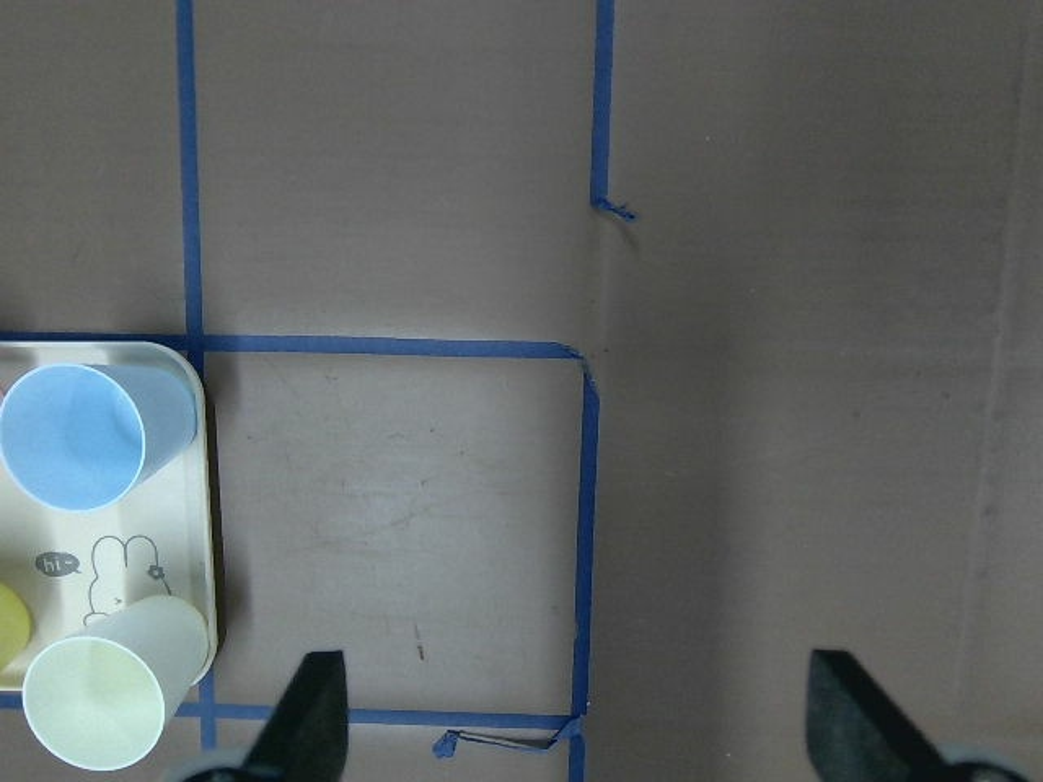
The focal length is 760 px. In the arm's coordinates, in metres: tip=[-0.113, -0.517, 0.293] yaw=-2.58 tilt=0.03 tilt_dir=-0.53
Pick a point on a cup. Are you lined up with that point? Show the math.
Cup: at (103, 691)
Spot straight below the gripper: (556, 445)
Error right in the image: about -0.276 m
Error up in the image: about -0.142 m
Image right, in the arm's axes = (cos(yaw), sin(yaw)) = (cos(-2.58), sin(-2.58)) = (-0.846, -0.533)
Image up, in the arm's axes = (-sin(yaw), cos(yaw)) = (0.533, -0.846)
Move = error right * image right + error up * image up = -0.276 * (-0.846, -0.533) + (-0.142) * (0.533, -0.846) = (0.158, 0.267) m
Target = tip + move = (-0.113, -0.517) + (0.158, 0.267) = (0.045, -0.250) m
Distance to move = sqrt(0.158^2 + 0.267^2) = 0.310 m
Lined up (within 0.02 m)? 0.310 >= 0.02, so no
